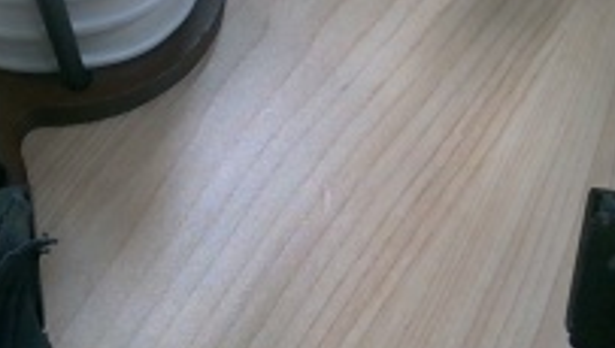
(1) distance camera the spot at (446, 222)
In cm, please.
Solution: 19.8 cm.
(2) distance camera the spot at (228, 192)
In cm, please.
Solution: 19.0 cm.
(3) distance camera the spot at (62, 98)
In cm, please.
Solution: 18.1 cm.
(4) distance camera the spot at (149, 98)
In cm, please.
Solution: 19.6 cm.
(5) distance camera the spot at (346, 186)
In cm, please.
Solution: 19.8 cm.
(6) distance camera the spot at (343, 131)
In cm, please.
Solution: 20.7 cm.
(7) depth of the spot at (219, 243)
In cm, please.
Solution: 18.2 cm.
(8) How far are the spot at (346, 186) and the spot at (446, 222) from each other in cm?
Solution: 3.1 cm.
